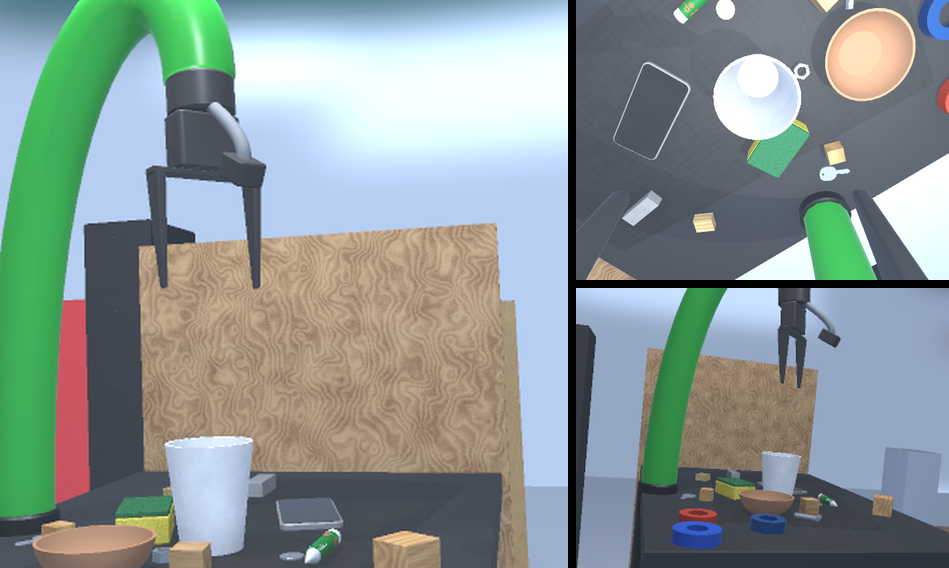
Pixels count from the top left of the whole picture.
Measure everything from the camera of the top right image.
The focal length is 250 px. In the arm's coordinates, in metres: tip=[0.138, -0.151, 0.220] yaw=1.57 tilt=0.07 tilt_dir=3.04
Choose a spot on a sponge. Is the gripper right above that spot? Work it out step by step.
Sponge: at (778, 150)
Spot straight below the gripper: (753, 74)
Error right in the image ≈ 0.034 m
Error up in the image ≈ -0.100 m
Image right, in the arm's axes = (cos(yaw), sin(yaw)) = (cos(1.57), sin(1.57)) = (0.001, 1.000)
Image up, in the arm's axes = (-sin(yaw), cos(yaw)) = (-1.000, 0.001)
Move = error right · image right + error up · image up = 0.034 · (0.001, 1.000) + (-0.100) · (-1.000, 0.001) = (0.100, 0.034) m
Goal = tip + move = (0.138, -0.151) + (0.100, 0.034) = (0.238, -0.117) m
Distance to move = √(0.100² + 0.034²) = 0.106 m
Lined up (within 0.02 m)? 0.106 ≥ 0.02, so no
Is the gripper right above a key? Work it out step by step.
Key: at (831, 173)
Spot straight below the gripper: (753, 74)
Error right in the image ≈ 0.125 m
Error up in the image ≈ -0.163 m
Image right, in the arm's axes = (cos(yaw), sin(yaw)) = (cos(1.57), sin(1.57)) = (0.001, 1.000)
Image up, in the arm's axes = (-sin(yaw), cos(yaw)) = (-1.000, 0.001)
Move = error right · image right + error up · image up = 0.125 · (0.001, 1.000) + (-0.163) · (-1.000, 0.001) = (0.163, 0.125) m
Goal = tip + move = (0.138, -0.151) + (0.163, 0.125) = (0.301, -0.026) m
Distance to move = √(0.163² + 0.125²) = 0.205 m
Lined up (within 0.02 m)? 0.205 ≥ 0.02, so no
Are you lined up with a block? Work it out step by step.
Block: at (834, 152)
Spot straight below the gripper: (753, 74)
Error right in the image ≈ 0.119 m
Error up in the image ≈ -0.112 m
Image right, in the arm's axes = (cos(yaw), sin(yaw)) = (cos(1.57), sin(1.57)) = (0.001, 1.000)
Image up, in the arm's axes = (-sin(yaw), cos(yaw)) = (-1.000, 0.001)
Move = error right · image right + error up · image up = 0.119 · (0.001, 1.000) + (-0.112) · (-1.000, 0.001) = (0.112, 0.119) m
Goal = tip + move = (0.138, -0.151) + (0.112, 0.119) = (0.250, -0.032) m
Distance to move = √(0.112² + 0.119²) = 0.163 m
Lined up (within 0.02 m)? 0.163 ≥ 0.02, so no
